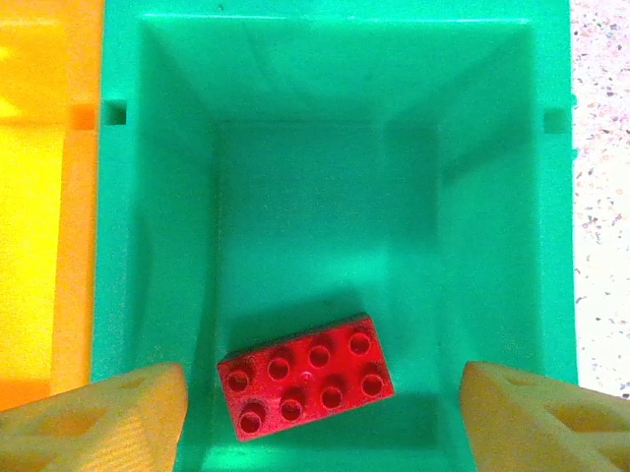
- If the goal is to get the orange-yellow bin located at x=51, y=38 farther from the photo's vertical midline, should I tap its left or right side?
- right
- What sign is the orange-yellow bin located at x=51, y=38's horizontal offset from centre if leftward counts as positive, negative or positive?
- positive
